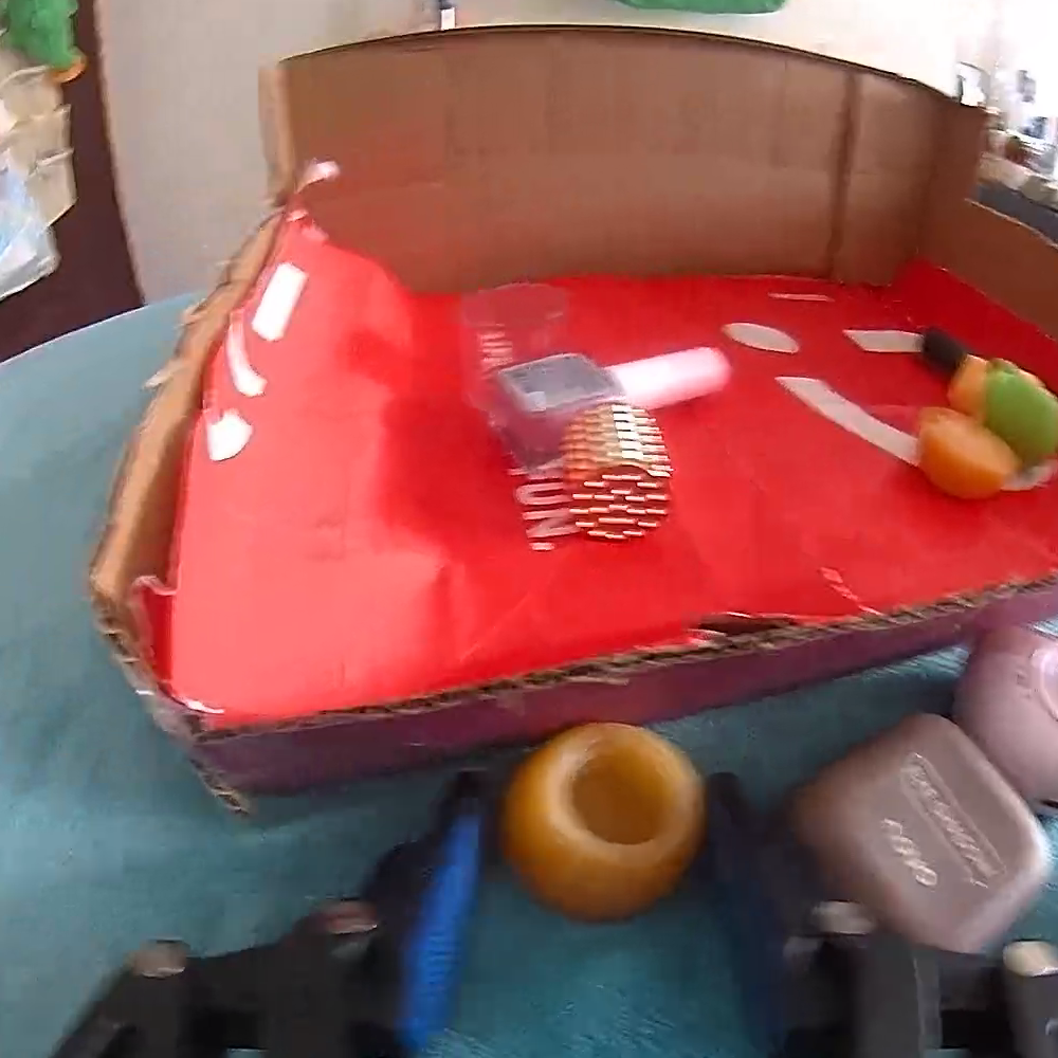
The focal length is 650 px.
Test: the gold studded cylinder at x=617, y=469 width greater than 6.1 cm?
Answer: no
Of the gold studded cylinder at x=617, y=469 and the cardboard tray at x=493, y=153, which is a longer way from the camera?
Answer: cardboard tray
